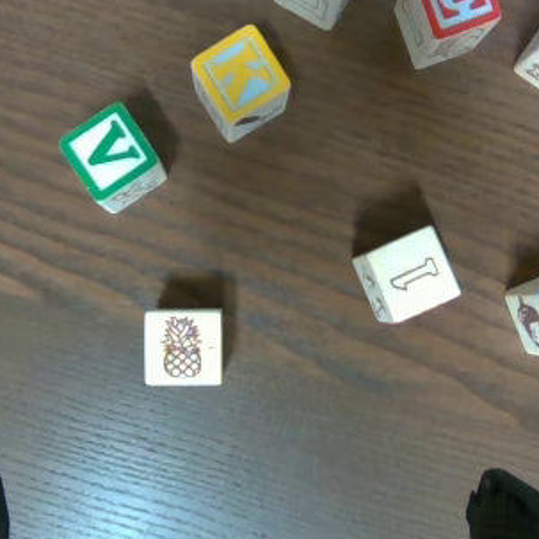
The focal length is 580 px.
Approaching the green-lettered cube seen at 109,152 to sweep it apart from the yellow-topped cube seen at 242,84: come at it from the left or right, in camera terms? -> right
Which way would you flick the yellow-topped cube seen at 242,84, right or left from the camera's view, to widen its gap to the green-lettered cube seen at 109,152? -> right
